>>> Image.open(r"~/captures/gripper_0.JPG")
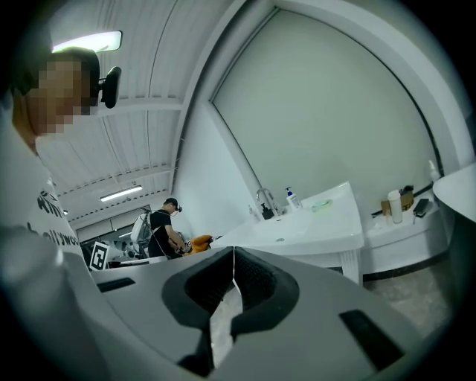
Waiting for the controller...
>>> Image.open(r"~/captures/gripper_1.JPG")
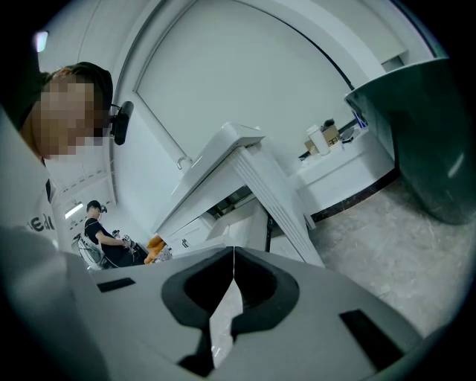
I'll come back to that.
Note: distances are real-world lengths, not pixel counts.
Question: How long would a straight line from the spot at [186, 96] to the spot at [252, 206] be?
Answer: 1152 millimeters

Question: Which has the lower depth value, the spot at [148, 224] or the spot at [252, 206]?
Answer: the spot at [252, 206]

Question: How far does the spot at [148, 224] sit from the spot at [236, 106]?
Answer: 2944 millimeters

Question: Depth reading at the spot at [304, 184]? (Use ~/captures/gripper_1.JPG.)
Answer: 670 millimeters

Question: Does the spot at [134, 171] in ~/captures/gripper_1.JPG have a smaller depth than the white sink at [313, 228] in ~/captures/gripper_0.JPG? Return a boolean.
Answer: false

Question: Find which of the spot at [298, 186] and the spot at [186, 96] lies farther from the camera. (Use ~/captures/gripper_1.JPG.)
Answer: the spot at [186, 96]

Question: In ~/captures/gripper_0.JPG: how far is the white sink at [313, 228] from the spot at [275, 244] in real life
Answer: 155 millimeters

